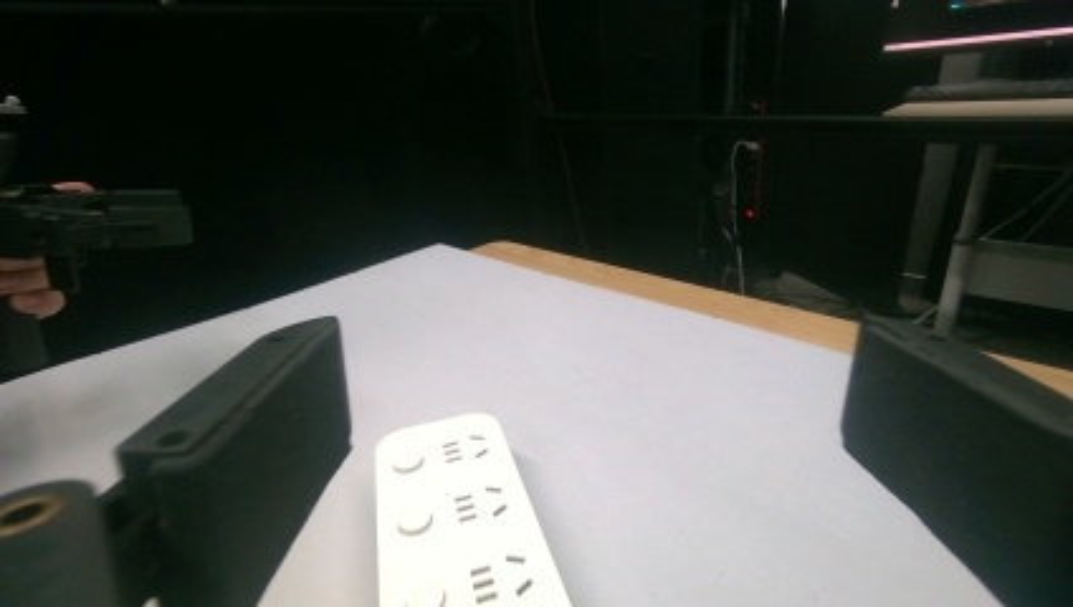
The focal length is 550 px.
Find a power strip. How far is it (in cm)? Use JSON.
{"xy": [464, 555], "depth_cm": 22.3}
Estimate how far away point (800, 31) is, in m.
1.815
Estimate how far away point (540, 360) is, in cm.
43.1
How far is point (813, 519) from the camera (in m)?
0.266
